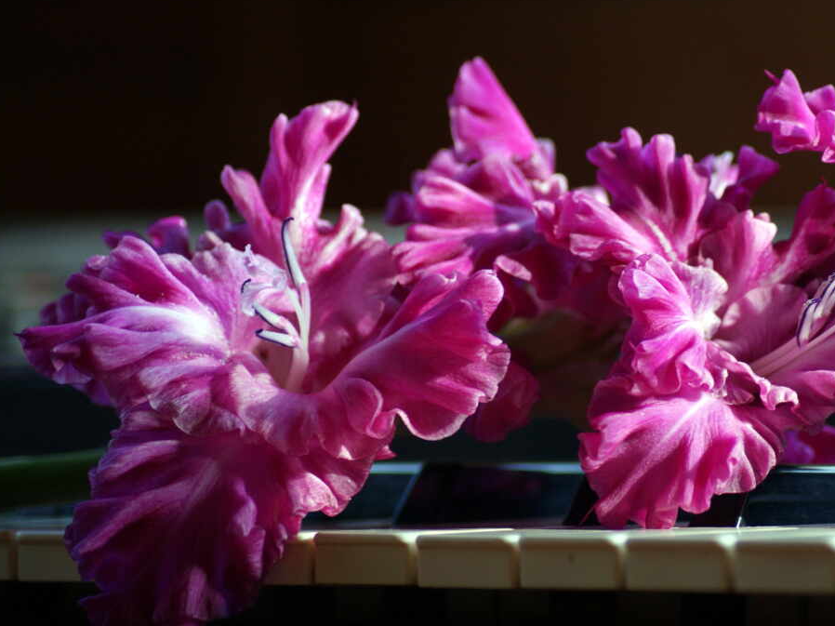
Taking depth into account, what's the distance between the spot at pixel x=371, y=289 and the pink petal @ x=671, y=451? 0.089 m.
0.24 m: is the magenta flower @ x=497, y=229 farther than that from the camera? Yes.
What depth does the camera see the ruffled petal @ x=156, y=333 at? 0.467 m.
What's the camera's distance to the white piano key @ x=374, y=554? 0.451 m.
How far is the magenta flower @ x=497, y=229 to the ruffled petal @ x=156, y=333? 0.089 m.
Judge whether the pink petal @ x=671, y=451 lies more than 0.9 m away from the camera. No.
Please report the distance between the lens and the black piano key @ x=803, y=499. 0.491 m.
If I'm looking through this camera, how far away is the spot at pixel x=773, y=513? 0.484 m.
